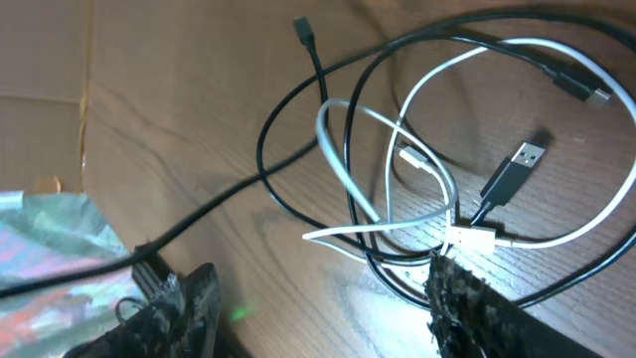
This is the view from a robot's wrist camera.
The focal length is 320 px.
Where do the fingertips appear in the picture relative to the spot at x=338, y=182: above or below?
below
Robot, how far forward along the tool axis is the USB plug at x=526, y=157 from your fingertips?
98 mm
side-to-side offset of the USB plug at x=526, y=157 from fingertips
right by 119 mm
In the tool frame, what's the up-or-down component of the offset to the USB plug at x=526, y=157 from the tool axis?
up by 6 mm
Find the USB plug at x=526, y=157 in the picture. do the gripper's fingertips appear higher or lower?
lower
